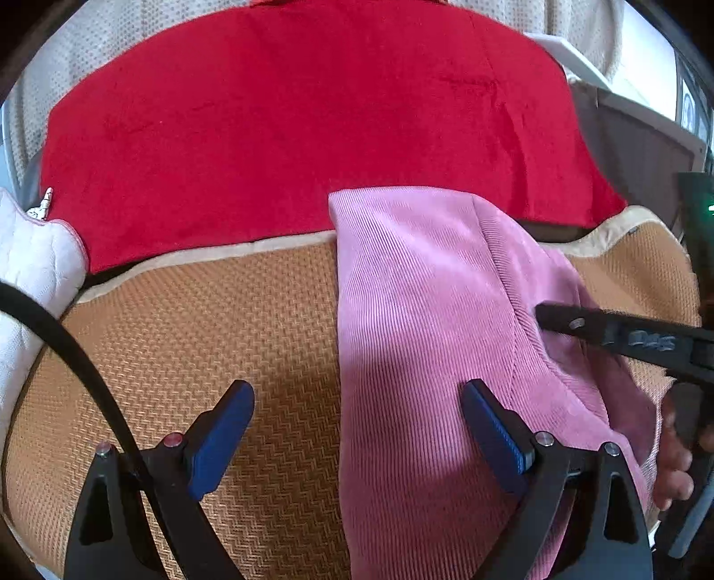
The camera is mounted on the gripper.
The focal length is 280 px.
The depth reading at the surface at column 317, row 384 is 18.6 cm.
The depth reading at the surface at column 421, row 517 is 9.4 cm.
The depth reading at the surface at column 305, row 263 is 28.7 cm.
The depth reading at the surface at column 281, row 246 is 32.2 cm.
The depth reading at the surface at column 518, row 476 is 6.2 cm.
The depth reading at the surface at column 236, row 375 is 19.1 cm.
